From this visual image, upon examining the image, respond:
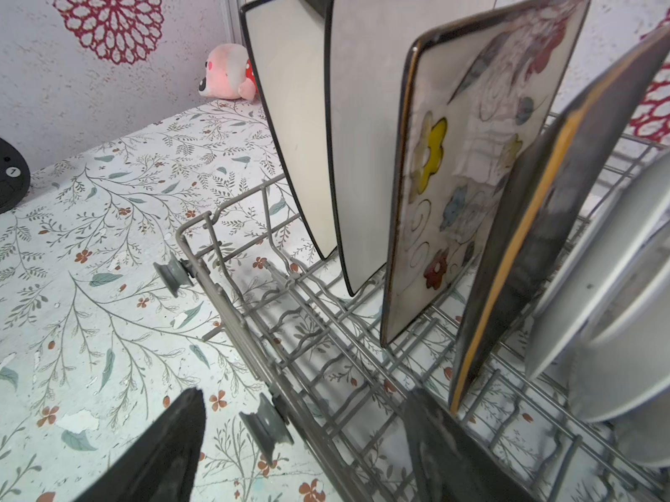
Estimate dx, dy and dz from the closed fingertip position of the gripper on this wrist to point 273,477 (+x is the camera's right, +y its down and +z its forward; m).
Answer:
(-0.033, 0.100, 0.102)

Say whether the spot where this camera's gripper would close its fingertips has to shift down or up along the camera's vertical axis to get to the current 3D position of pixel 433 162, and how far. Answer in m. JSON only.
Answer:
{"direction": "up", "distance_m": 0.093}

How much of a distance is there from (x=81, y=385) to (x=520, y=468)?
0.345 metres

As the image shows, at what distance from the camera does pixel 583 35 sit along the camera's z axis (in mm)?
348

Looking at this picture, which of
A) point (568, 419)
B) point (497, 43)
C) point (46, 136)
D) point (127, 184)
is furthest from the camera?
point (46, 136)

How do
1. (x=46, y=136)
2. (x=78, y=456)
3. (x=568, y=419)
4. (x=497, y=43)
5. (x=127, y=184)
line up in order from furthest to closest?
(x=46, y=136) → (x=127, y=184) → (x=568, y=419) → (x=78, y=456) → (x=497, y=43)

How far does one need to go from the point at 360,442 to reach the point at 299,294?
0.131 metres

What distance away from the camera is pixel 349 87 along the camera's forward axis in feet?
0.540

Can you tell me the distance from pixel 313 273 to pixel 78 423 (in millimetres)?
230

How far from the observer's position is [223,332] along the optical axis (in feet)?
0.848

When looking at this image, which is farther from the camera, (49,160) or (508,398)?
(49,160)

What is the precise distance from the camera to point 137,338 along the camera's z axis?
0.247m

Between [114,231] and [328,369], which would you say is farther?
[114,231]

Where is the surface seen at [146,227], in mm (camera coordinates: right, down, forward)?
(-241, -28, 333)

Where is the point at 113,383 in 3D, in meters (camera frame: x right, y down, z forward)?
(-0.188, 0.105, 0.222)

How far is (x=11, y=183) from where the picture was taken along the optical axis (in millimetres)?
324

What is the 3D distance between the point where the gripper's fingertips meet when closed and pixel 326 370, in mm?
157

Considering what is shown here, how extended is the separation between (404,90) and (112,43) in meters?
0.611

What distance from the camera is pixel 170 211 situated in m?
0.354

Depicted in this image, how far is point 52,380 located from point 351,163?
29.9 cm

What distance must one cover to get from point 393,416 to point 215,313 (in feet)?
0.588

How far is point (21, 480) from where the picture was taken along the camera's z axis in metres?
0.178

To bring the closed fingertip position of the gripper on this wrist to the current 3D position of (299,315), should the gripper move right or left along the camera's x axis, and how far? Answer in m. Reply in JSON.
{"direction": "left", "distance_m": 0.025}

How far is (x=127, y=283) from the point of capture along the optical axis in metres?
0.281

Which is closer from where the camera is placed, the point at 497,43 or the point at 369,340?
the point at 497,43

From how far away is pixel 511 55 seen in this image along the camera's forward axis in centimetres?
16.5

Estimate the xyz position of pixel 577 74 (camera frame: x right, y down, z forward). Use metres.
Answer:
(0.290, -0.200, 0.369)
